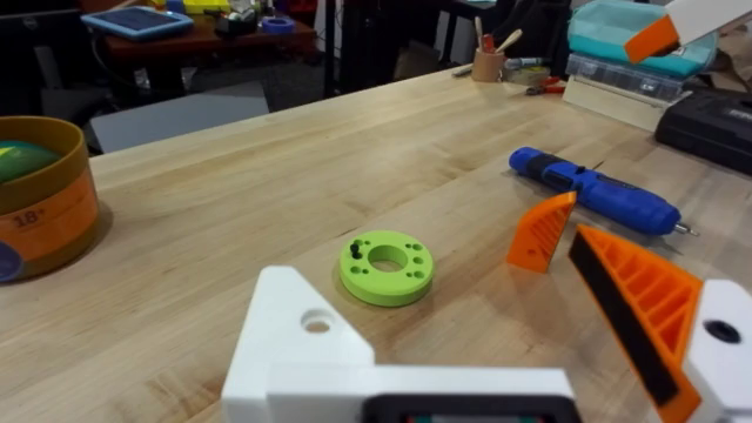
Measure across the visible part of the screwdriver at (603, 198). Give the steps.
True span ≈ 4.2 cm
Endpoints: (598, 211), (611, 179)
Span in pixels = √((611 - 598)² + (211 - 179)²) = 35 px
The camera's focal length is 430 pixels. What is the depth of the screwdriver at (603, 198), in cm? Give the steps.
Distance from the camera = focal length × true span / span in pixels = 430 × 4.2 / 35 = 51.6 cm
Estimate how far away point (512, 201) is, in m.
0.532
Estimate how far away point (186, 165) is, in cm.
54.4
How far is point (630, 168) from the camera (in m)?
0.628
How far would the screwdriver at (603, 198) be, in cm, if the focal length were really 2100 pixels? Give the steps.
Distance from the camera = focal length × true span / span in pixels = 2100 × 4.2 / 35 = 252.0 cm
